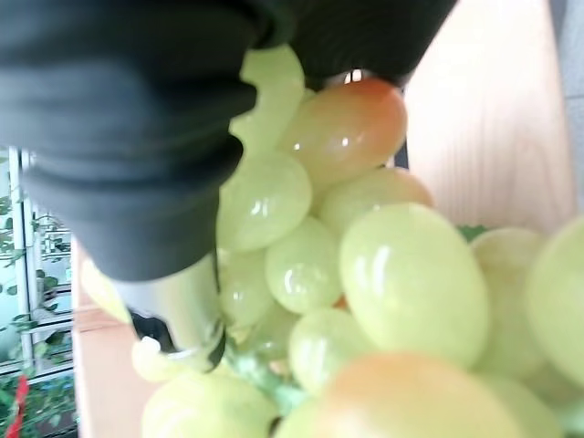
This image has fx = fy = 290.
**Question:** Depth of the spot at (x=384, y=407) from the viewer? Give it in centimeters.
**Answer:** 6.3 centimeters

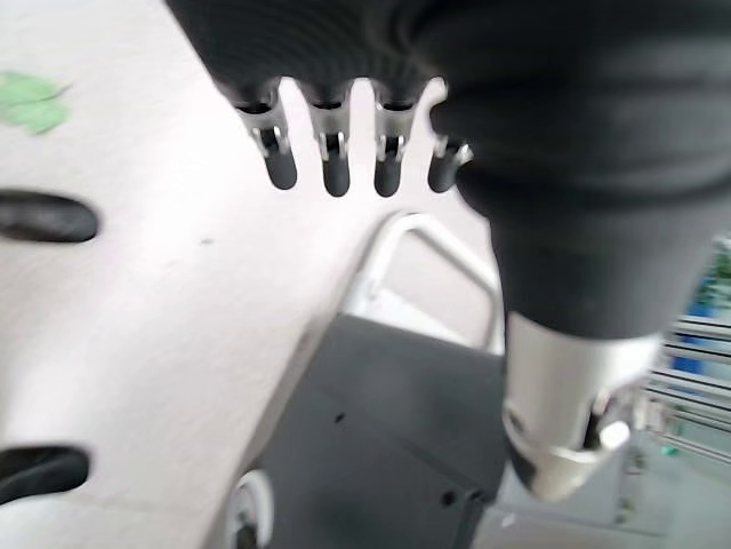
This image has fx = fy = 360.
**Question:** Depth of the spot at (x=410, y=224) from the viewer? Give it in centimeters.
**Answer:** 68.7 centimeters

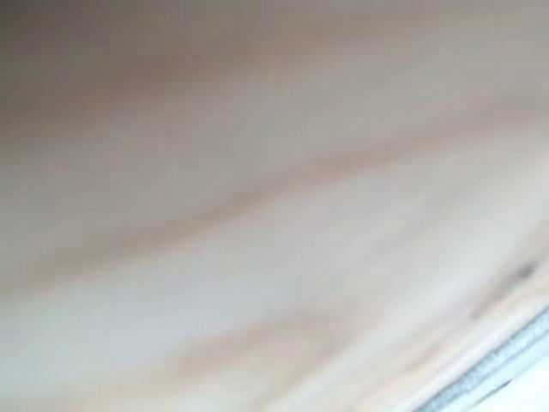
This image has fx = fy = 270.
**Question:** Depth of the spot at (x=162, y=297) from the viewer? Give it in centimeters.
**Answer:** 10.0 centimeters

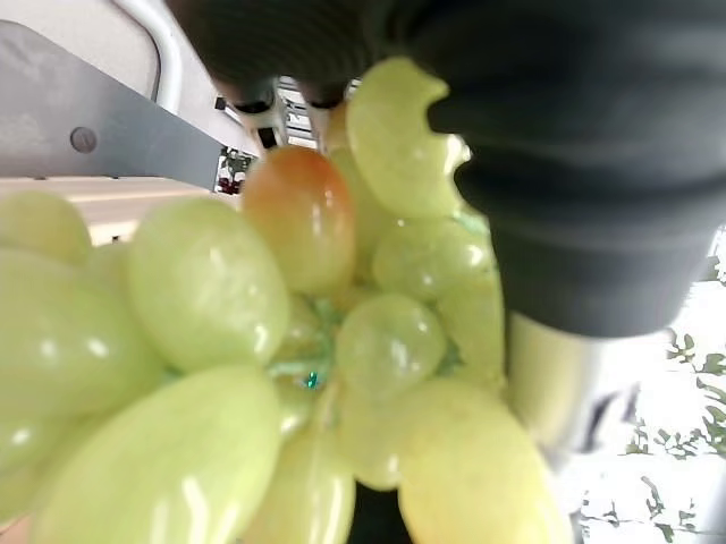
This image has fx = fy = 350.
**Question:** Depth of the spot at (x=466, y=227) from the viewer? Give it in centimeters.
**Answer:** 10.2 centimeters

